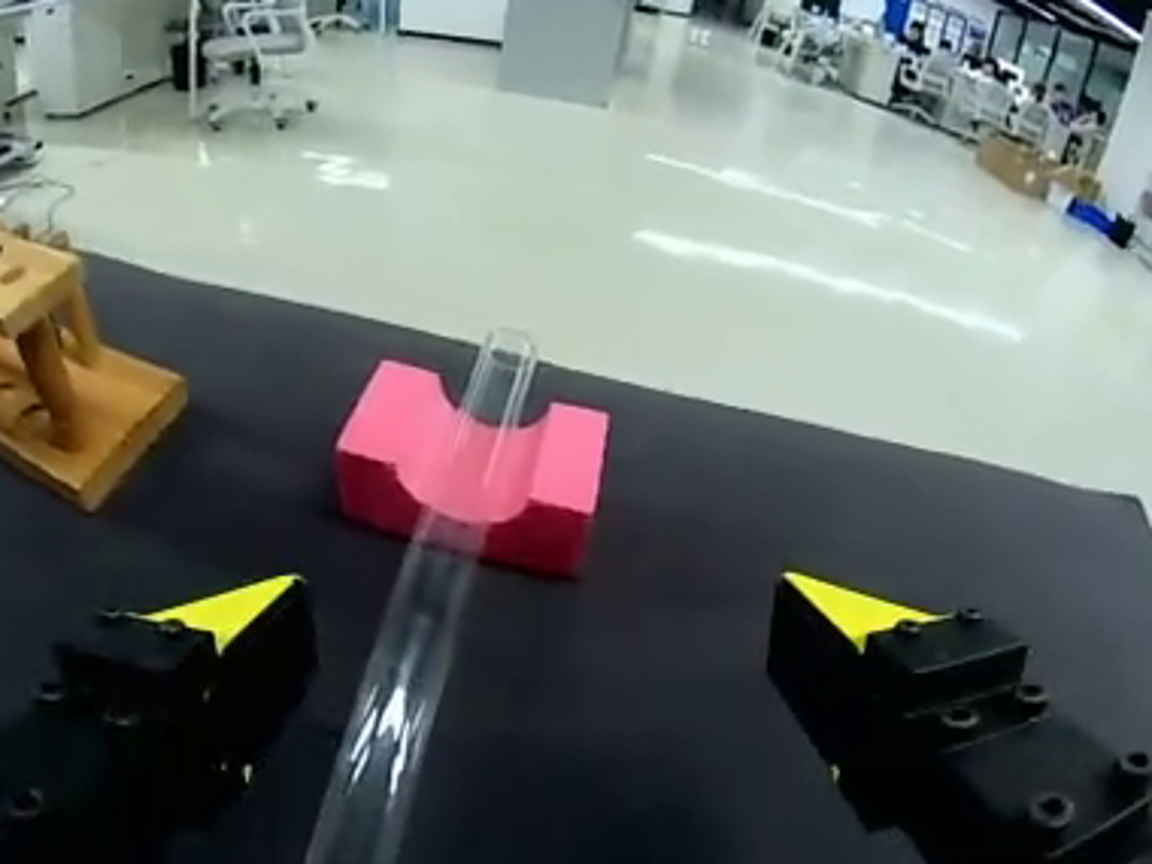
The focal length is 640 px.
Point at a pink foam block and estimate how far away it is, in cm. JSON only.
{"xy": [535, 501], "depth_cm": 18.1}
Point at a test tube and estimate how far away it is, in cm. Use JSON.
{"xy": [353, 850], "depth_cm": 11.9}
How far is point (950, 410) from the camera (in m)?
1.762
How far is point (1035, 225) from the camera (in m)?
3.792
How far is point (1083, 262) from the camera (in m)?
3.420
